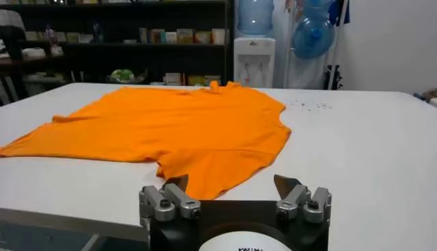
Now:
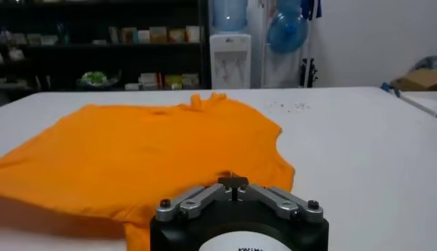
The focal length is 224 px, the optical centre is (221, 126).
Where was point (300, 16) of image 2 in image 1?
[327, 21]
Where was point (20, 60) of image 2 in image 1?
[59, 56]
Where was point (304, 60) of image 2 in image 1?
[329, 66]
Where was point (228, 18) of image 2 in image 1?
[253, 21]
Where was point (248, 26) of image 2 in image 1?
[273, 30]
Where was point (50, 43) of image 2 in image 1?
[86, 42]
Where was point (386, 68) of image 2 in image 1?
[418, 78]
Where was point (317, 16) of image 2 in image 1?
[345, 21]
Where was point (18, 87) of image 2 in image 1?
[55, 81]
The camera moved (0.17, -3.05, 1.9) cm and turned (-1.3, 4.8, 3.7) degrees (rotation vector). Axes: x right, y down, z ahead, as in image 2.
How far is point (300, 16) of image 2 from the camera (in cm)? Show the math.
Same point in image 1: (327, 21)
Lens distortion: small
Corrected for the turn = (327, 21) rotated by (1.3, -4.8, -3.7) degrees = (299, 13)
Disparity in y = 13 - 16 = -3 px, too small to triangulate
Estimated depth ≈ 157.1 cm
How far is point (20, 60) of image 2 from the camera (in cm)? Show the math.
Same point in image 1: (59, 56)
Lens distortion: small
Corrected for the turn = (59, 56) rotated by (1.3, -4.8, -3.7) degrees = (22, 57)
Disparity in y = 57 - 60 = -3 px, too small to triangulate
Estimated depth ≈ 163.0 cm
